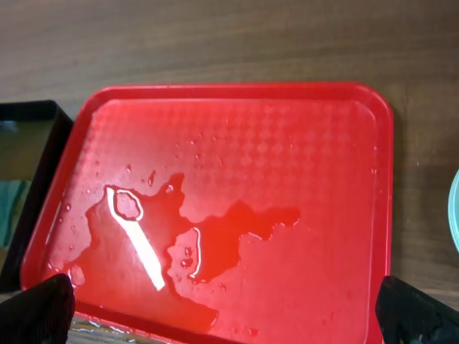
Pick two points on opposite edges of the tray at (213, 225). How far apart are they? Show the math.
Real span: about 40.4 cm
Edge pixels: (40, 216), (390, 216)
Span in the image = 390 - 40 = 350 px
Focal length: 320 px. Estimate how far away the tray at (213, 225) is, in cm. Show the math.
Depth = focal length * real span / span in the image = 320 * 40.4 / 350 = 36.9 cm
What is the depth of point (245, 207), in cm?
34.5
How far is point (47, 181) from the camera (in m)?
0.413
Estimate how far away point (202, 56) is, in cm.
45.0
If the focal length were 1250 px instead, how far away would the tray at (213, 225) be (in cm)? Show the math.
Depth = focal length * real span / span in the image = 1250 * 40.4 / 350 = 144.3 cm
